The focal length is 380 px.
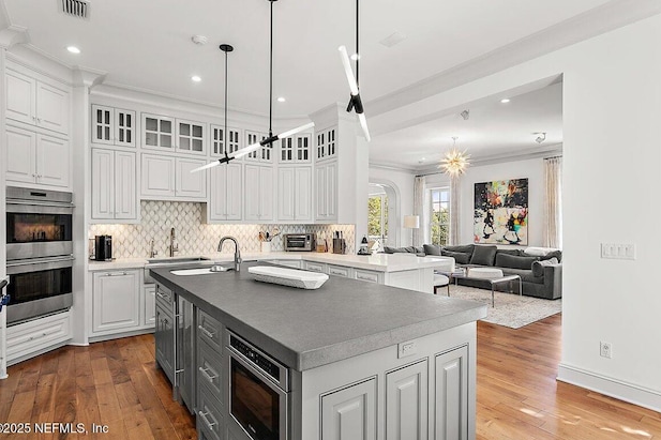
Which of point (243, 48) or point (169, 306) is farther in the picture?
point (243, 48)

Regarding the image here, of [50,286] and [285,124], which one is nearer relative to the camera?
[50,286]

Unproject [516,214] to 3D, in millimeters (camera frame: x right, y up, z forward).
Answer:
(4241, 120, 8651)

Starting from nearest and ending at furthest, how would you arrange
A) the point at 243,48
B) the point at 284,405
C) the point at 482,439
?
the point at 284,405, the point at 482,439, the point at 243,48

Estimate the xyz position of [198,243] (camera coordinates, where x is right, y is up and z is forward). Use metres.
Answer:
(-1.83, -0.33, 5.31)

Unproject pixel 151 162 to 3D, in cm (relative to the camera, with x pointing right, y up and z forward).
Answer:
(-220, 71, 469)

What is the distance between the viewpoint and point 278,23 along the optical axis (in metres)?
3.00

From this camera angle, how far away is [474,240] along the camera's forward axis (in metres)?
9.53

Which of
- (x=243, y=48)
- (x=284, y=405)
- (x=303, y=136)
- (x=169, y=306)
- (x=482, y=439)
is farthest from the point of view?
(x=303, y=136)

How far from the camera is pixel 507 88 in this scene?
3.45m

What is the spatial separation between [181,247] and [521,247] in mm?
7144

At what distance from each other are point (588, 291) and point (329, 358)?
2648 mm

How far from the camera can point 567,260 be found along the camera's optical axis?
3104mm

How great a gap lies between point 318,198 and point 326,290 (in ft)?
11.0

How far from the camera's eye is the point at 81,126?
4.05 m

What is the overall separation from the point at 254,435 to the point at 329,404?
0.46 m

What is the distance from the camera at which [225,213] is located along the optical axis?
5.25 meters

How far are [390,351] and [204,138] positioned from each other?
14.6ft

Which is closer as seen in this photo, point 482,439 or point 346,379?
point 346,379

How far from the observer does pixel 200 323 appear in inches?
87.1

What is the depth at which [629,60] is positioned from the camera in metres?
2.74

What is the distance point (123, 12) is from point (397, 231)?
8.97 m

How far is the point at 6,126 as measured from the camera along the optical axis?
3.36 meters
